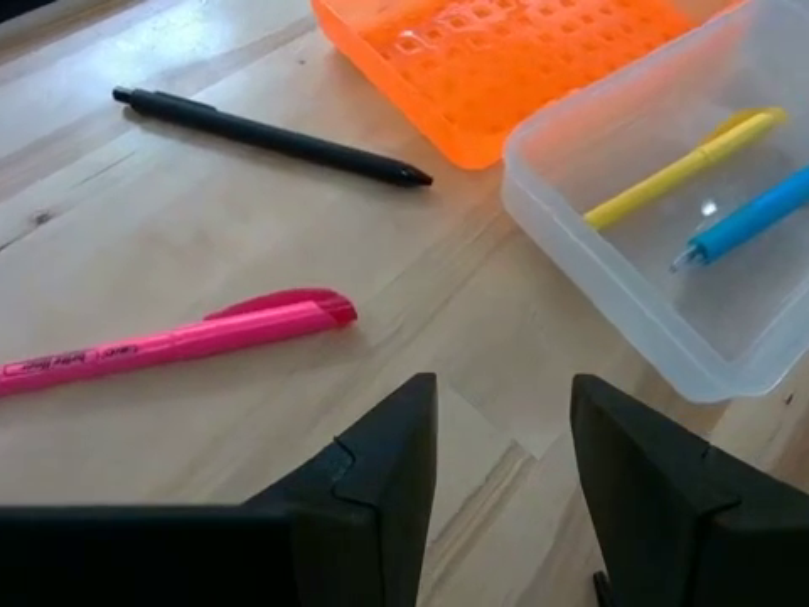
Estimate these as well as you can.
end-effector offset to the black pen at (164, 107)	14.1 cm to the left / 5.7 cm up / 15.5 cm forward
end-effector offset to the yellow pen at (752, 123)	13.6 cm to the right / 5.0 cm up / 19.3 cm forward
remaining stroke from the fingertips to the pink highlighter	8.6 cm
sideways offset of the pink highlighter from fingertips	7.4 cm to the left
